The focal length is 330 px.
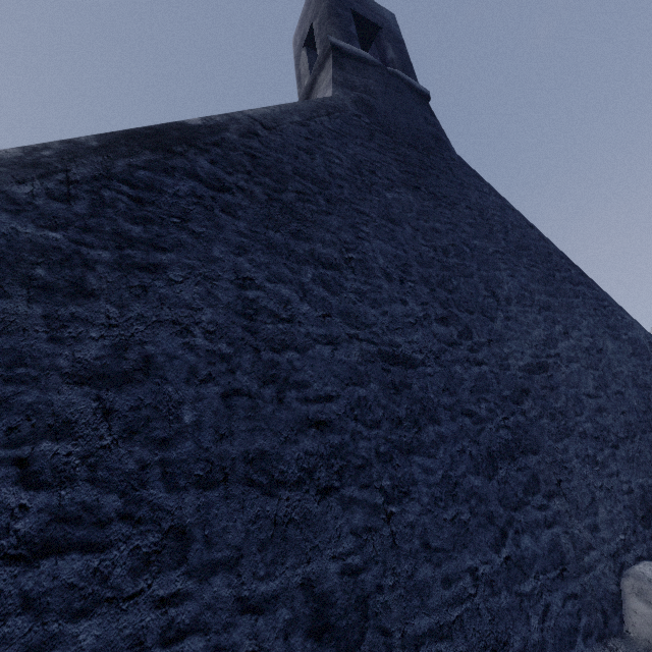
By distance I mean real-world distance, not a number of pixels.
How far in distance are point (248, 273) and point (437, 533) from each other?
212cm

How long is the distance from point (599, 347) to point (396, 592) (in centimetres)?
390

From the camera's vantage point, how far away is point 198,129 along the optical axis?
2529mm

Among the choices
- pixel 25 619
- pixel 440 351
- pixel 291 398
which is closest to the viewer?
pixel 25 619

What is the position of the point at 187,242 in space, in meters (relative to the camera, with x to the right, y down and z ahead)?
(-0.87, -0.52, 2.06)

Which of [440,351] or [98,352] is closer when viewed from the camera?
[98,352]

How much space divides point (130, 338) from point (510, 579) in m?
2.92

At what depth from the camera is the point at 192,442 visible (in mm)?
1626

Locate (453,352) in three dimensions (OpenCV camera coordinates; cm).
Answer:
(116, 25, 296)

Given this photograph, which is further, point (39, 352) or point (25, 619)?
point (39, 352)

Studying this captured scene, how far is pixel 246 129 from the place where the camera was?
276 cm

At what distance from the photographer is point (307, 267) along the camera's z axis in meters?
2.48

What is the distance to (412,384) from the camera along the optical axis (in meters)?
2.54

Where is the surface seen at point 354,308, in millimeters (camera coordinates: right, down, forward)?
(220, -140, 2559)

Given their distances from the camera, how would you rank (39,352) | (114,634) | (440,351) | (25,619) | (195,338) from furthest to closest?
(440,351), (195,338), (39,352), (114,634), (25,619)

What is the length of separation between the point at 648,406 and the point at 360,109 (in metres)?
4.98

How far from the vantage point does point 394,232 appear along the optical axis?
10.7 ft

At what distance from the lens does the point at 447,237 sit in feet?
12.1

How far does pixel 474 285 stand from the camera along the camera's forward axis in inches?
139

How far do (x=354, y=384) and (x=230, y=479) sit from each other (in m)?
0.99

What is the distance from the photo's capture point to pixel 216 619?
1.41m

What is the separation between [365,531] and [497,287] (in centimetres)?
298
